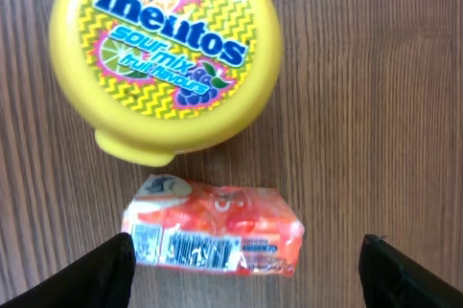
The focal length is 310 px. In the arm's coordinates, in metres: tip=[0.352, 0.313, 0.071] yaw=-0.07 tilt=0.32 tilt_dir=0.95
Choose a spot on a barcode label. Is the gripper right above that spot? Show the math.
Barcode label: at (196, 251)
Where the gripper would land: (223, 173)
Gap right in the picture ≈ -0.016 m
Gap up in the picture ≈ -0.014 m
Picture right, in the arm's axes = (cos(yaw), sin(yaw)) = (cos(-0.07), sin(-0.07)) = (0.998, -0.070)
Picture up, in the arm's axes = (-sin(yaw), cos(yaw)) = (0.070, 0.998)
Move = gap right × picture right + gap up × picture up = -0.016 × (0.998, -0.070) + (-0.014) × (0.070, 0.998) = (-0.017, -0.013) m
New position = tip + move = (0.352, 0.313) + (-0.017, -0.013) = (0.335, 0.300) m
Distance to move = √((-0.017)² + (-0.013)²) = 0.021 m
Lined up (within 0.02 m)? 0.021 ≥ 0.02, so no
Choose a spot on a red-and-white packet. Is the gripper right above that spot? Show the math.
Red-and-white packet: at (225, 231)
Where the gripper would land: (223, 173)
Gap right in the picture ≈ -0.003 m
Gap up in the picture ≈ -0.008 m
Picture right, in the arm's axes = (cos(yaw), sin(yaw)) = (cos(-0.07), sin(-0.07)) = (0.998, -0.070)
Picture up, in the arm's axes = (-sin(yaw), cos(yaw)) = (0.070, 0.998)
Move = gap right × picture right + gap up × picture up = -0.003 × (0.998, -0.070) + (-0.008) × (0.070, 0.998) = (-0.004, -0.008) m
New position = tip + move = (0.352, 0.313) + (-0.004, -0.008) = (0.348, 0.305) m
Distance to move = √((-0.004)² + (-0.008)²) = 0.009 m
Lined up (within 0.02 m)? 0.009 < 0.02, so yes
